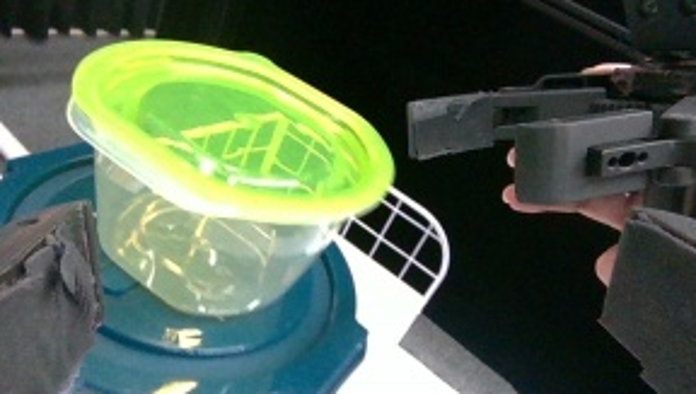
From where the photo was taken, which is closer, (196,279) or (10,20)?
(196,279)

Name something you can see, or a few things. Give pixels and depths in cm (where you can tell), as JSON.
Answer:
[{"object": "neon green lid", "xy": [228, 143]}, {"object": "dark teal clip lid", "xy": [204, 371], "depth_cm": 16.2}]

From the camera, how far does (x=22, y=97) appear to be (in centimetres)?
177.3

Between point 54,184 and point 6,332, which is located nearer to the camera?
point 6,332

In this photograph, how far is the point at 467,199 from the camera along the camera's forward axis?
49.20 inches

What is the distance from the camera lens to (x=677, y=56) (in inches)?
8.77

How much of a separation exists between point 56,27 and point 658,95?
8.103ft

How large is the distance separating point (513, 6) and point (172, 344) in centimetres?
109.8

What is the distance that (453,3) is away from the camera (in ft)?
3.792

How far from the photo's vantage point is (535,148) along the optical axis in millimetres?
152

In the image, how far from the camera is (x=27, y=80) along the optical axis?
1.870 m

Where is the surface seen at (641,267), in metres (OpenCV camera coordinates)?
(0.045, 0.011, 0.084)

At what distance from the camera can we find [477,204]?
4.075 feet

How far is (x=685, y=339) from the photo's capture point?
0.076m

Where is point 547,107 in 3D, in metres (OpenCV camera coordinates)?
(0.085, -0.038, 0.234)

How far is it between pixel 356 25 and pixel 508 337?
84.9 cm

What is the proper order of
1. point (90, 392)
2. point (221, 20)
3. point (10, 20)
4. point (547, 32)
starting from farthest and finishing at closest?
1. point (10, 20)
2. point (221, 20)
3. point (547, 32)
4. point (90, 392)

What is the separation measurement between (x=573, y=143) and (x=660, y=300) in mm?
79
